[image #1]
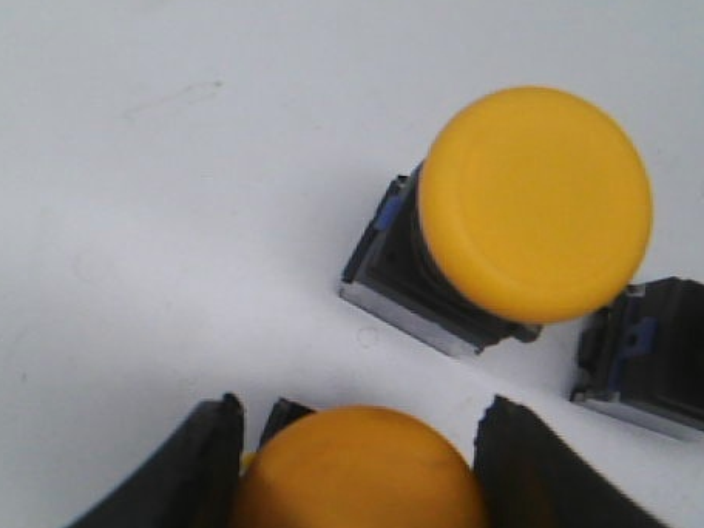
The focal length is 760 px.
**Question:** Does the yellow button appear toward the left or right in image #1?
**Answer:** right

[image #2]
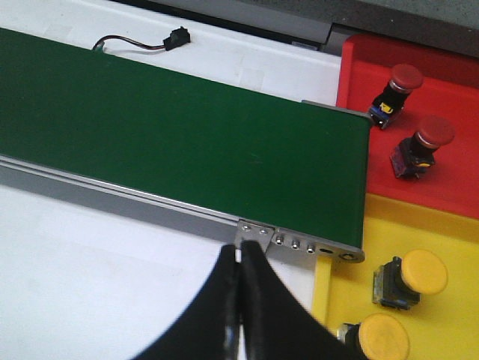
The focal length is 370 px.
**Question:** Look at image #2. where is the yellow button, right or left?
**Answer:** right

